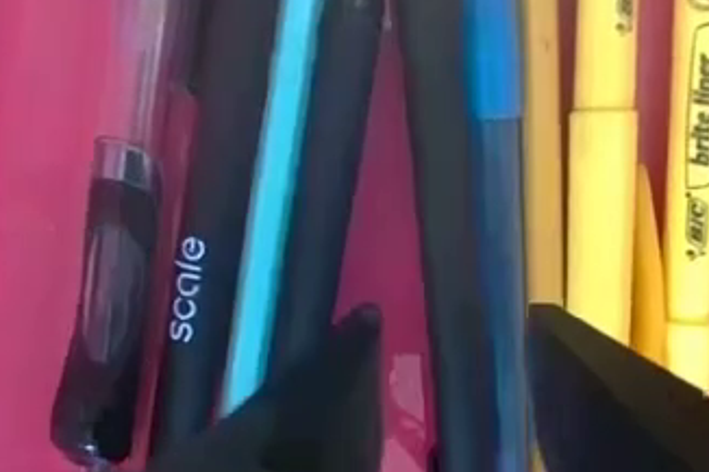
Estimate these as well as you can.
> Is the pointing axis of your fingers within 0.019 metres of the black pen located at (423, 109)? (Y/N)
N
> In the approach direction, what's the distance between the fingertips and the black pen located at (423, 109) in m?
Approximately 0.020 metres
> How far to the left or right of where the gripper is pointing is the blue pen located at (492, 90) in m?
Right: 0.007 metres
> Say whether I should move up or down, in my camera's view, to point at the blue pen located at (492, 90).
Up
